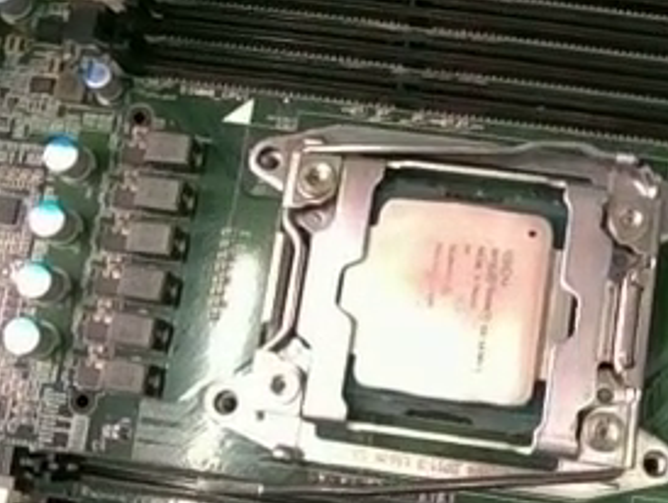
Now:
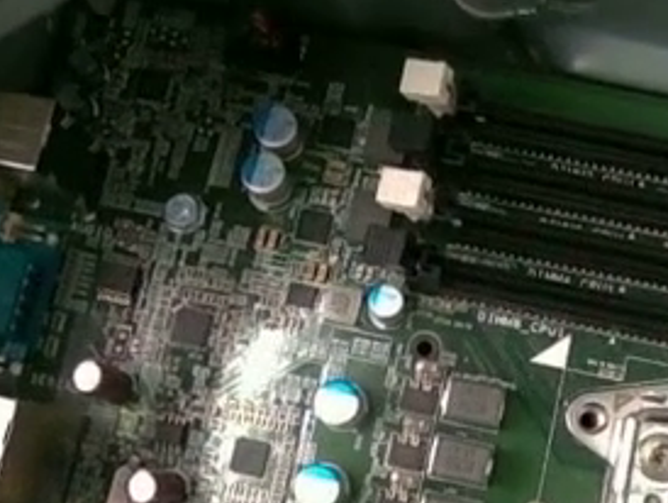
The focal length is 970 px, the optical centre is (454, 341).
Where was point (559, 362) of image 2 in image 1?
[245, 120]
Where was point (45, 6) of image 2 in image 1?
out of view
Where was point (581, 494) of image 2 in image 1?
[262, 217]
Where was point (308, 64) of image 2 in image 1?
out of view
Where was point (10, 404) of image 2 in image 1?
out of view
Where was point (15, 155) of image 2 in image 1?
out of view
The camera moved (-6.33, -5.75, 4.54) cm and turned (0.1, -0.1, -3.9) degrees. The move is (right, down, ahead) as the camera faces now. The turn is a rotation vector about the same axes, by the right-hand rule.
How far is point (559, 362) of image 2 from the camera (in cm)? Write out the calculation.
Match in image 1: (245, 120)
Lens distortion: small
Without the rotation = (245, 120) rotated by (-0.1, 0.1, 3.9) degrees = (262, 108)
Parallax in x = 262 - 559 = -297 px
Pixels from centre = 262 - 454 = -192 px
Depth = (focal length * move right - pixels from centre * move ahead) / parallax = (970 * (-6.33) - (-192) * 4.54) / (-297) = (-6140.1 - (-871.68)) / (-297) = -5268.42 / (-297) = 17.7 cm
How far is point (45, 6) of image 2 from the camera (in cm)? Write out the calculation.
Match in image 1: out of view, so can't triangulate
Depth by eye: about 13.7 cm
